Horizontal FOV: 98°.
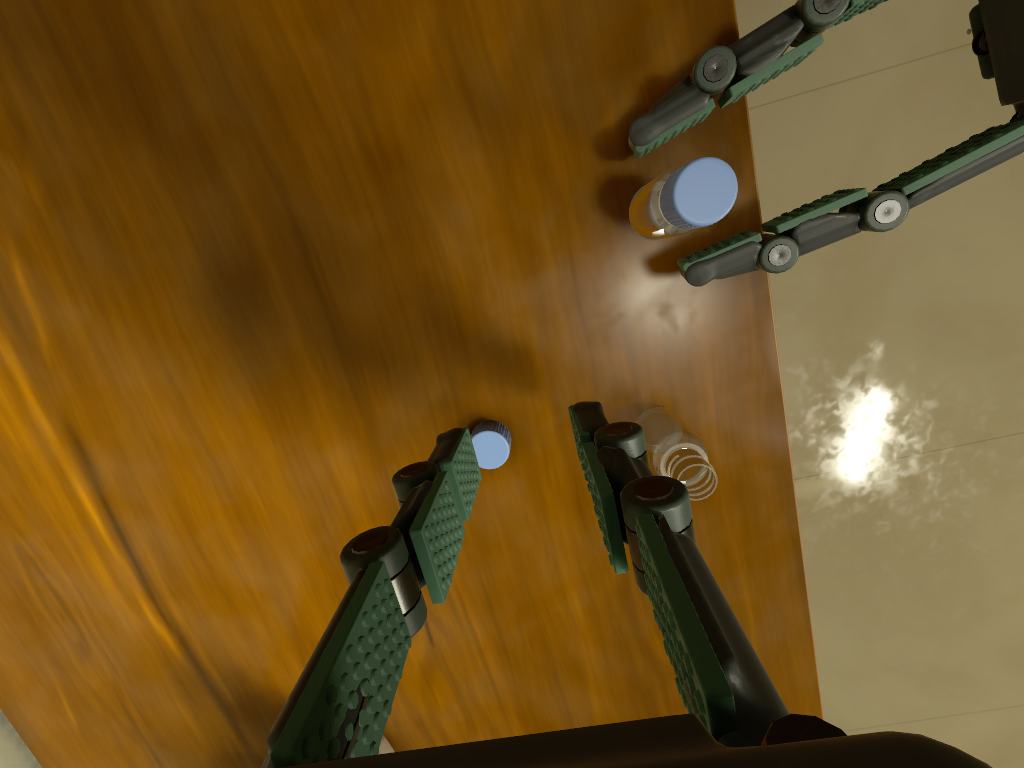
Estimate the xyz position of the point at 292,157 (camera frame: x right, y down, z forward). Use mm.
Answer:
(-115, -119, 236)

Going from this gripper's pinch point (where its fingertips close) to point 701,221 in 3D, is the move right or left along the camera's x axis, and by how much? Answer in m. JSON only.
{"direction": "right", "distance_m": 0.068}

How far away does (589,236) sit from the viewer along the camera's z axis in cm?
24.0

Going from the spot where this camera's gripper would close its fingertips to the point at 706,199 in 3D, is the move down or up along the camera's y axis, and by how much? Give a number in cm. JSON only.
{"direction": "up", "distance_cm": 9.9}

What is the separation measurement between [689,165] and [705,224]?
0.022 meters

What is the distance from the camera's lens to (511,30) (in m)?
0.216

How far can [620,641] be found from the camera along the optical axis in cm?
30.8

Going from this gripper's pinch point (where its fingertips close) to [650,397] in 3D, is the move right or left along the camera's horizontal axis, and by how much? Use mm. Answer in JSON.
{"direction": "right", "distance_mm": 77}

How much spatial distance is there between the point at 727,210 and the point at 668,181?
0.026 m

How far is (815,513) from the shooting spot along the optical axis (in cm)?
107.1

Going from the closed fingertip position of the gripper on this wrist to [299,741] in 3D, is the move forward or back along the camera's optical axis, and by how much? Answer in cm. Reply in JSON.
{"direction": "back", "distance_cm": 10.1}

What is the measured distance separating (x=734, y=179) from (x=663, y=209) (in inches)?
1.07

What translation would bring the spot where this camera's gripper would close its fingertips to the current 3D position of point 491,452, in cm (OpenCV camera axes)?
(-1.6, 0.9, 8.8)

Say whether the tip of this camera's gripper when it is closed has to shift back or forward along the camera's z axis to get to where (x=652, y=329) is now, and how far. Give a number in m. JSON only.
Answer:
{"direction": "forward", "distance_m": 0.084}

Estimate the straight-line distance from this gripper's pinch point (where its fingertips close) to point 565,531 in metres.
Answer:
0.139

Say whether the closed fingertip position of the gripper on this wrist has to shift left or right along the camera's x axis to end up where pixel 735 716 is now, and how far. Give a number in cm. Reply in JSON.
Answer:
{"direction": "right", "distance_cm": 2.5}

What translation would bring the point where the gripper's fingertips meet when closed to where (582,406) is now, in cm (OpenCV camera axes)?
(2.3, -2.1, 0.6)

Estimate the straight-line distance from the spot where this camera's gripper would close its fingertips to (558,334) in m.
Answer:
0.107

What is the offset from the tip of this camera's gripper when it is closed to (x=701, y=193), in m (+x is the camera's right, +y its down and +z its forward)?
(0.067, -0.101, 0.000)

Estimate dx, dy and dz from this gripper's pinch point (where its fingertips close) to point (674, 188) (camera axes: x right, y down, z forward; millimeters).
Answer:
(57, -103, 0)
